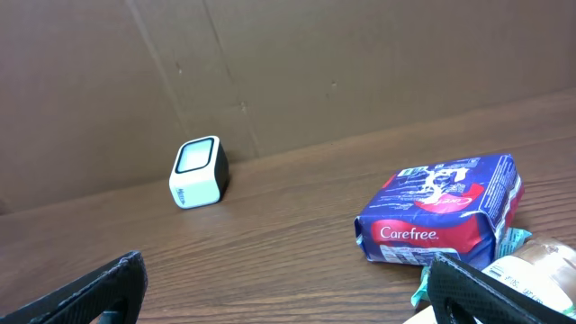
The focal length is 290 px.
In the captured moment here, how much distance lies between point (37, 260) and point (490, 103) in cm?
90.6

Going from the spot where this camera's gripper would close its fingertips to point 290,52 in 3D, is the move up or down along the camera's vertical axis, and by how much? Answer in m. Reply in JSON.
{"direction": "up", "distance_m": 0.244}

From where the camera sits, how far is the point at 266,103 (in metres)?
0.615

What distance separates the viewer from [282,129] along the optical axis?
0.636 meters

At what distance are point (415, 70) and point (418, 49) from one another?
3.9cm

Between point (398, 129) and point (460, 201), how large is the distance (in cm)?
37.8

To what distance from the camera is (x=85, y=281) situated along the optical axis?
0.071 m

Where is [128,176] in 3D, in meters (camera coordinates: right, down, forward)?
(-0.398, 0.041, 0.737)

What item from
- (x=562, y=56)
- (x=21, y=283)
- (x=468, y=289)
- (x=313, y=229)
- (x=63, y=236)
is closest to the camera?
(x=468, y=289)

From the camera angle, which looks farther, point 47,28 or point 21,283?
point 47,28

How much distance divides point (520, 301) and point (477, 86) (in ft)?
2.007

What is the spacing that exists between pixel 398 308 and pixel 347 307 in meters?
0.045

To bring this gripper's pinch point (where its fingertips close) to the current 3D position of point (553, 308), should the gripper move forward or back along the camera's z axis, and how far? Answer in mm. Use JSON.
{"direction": "forward", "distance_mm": 77}

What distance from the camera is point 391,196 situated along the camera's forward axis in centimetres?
30.5

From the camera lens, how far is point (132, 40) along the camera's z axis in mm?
584

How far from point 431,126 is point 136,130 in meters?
0.637

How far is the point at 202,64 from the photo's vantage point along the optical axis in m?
0.592

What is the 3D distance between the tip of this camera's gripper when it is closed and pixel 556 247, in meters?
0.206

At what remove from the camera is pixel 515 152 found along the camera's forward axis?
1.351ft

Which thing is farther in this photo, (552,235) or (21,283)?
(21,283)

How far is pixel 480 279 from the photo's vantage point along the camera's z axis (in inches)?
2.84

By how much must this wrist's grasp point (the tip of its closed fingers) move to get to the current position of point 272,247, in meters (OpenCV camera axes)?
(-0.017, 0.079, 0.286)

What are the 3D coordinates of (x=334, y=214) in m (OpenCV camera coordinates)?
(0.068, 0.075, 0.406)

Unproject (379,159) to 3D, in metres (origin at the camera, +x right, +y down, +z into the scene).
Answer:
(0.162, -0.002, 0.502)

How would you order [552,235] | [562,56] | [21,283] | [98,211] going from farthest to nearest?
[98,211], [562,56], [21,283], [552,235]

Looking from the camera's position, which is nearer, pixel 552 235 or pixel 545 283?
pixel 545 283

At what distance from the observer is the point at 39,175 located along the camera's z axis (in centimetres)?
76.5
